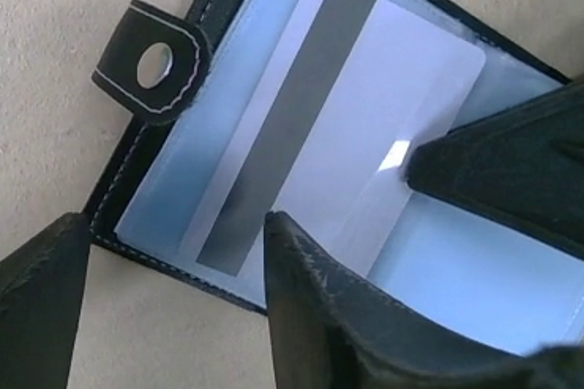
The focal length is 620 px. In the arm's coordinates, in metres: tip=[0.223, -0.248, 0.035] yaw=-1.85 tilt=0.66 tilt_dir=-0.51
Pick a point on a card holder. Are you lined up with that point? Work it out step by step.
Card holder: at (160, 211)
Spot straight below the gripper: (165, 201)
Gap right in the picture: about -0.001 m
Gap up in the picture: about -0.003 m
Picture right, in the arm's axes = (cos(yaw), sin(yaw)) = (cos(-1.85), sin(-1.85)) = (-0.276, -0.961)
Picture up, in the arm's axes = (-sin(yaw), cos(yaw)) = (0.961, -0.276)
Move = gap right * picture right + gap up * picture up = -0.001 * (-0.276, -0.961) + (-0.003) * (0.961, -0.276) = (-0.003, 0.002) m
Goal = tip + move = (0.223, -0.248) + (-0.003, 0.002) = (0.220, -0.246) m
Distance to move = sqrt((-0.003)^2 + 0.002^2) = 0.004 m
Lined up (within 0.02 m)? 0.004 < 0.02, so yes
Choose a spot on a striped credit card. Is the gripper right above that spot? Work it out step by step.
Striped credit card: at (363, 81)
Spot straight below the gripper: (165, 201)
Gap right in the picture: about 0.053 m
Gap up in the picture: about 0.032 m
Picture right, in the arm's axes = (cos(yaw), sin(yaw)) = (cos(-1.85), sin(-1.85)) = (-0.276, -0.961)
Picture up, in the arm's axes = (-sin(yaw), cos(yaw)) = (0.961, -0.276)
Move = gap right * picture right + gap up * picture up = 0.053 * (-0.276, -0.961) + 0.032 * (0.961, -0.276) = (0.016, -0.060) m
Goal = tip + move = (0.223, -0.248) + (0.016, -0.060) = (0.239, -0.308) m
Distance to move = sqrt(0.016^2 + (-0.060)^2) = 0.062 m
Lined up (within 0.02 m)? 0.062 >= 0.02, so no
